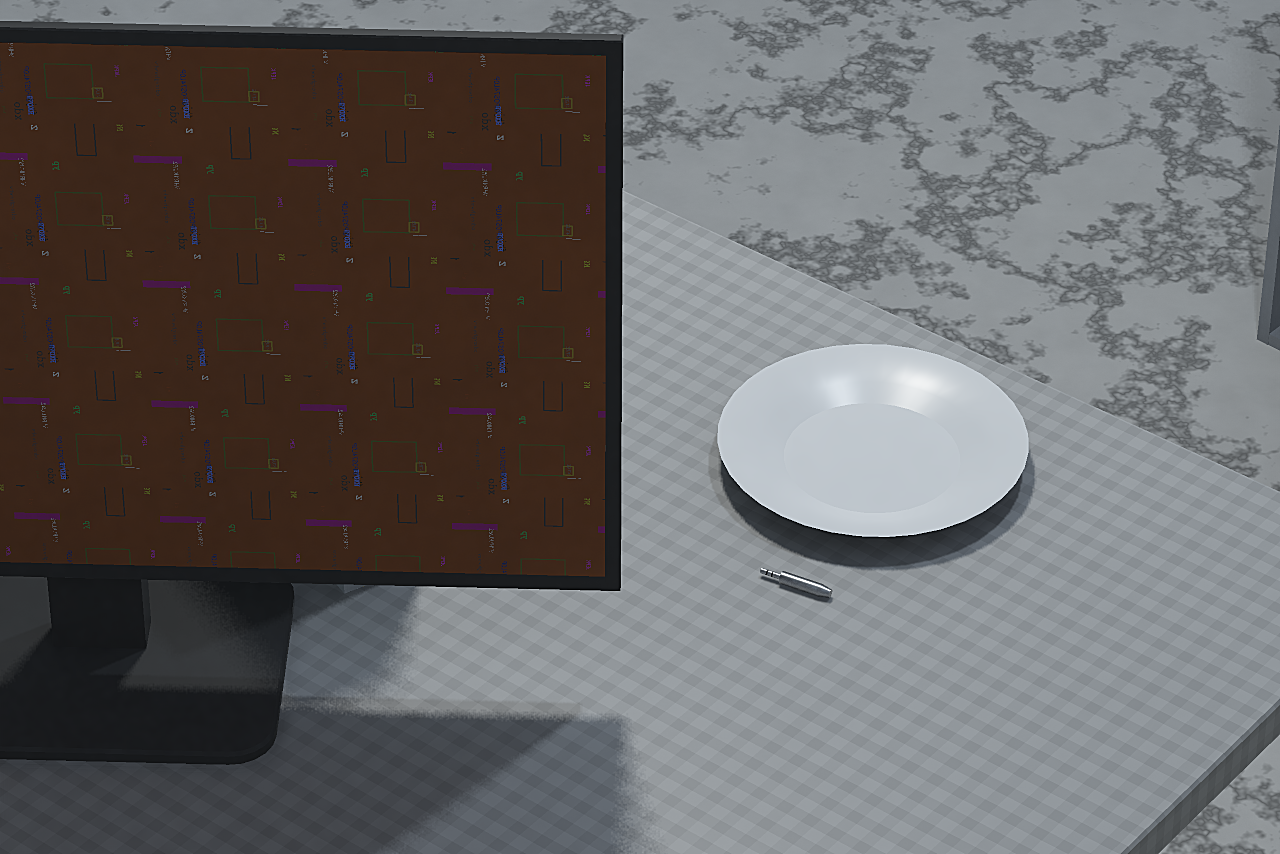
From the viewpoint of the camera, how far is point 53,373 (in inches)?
104.87

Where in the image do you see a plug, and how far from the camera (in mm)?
[799,583], 2857 mm

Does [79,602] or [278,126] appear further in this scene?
[79,602]

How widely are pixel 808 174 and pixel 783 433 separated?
68.45 inches

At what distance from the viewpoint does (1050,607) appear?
285.1cm

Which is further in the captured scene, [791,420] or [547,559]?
[791,420]

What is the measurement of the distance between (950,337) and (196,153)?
1.988 metres

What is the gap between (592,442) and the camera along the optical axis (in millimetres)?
2682

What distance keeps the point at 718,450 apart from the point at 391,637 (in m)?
0.267

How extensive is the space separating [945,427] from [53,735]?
0.608m

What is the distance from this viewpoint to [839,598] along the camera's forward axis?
112.46 inches

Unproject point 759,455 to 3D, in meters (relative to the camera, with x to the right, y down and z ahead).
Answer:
(0.074, 0.018, 2.948)

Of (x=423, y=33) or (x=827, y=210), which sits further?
(x=827, y=210)

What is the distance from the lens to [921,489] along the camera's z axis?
2.932 metres

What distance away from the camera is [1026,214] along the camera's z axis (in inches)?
182.68

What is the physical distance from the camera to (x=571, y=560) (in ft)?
8.978

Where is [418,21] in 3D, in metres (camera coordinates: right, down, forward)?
(-0.229, -0.418, 4.903)

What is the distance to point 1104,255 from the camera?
4587mm
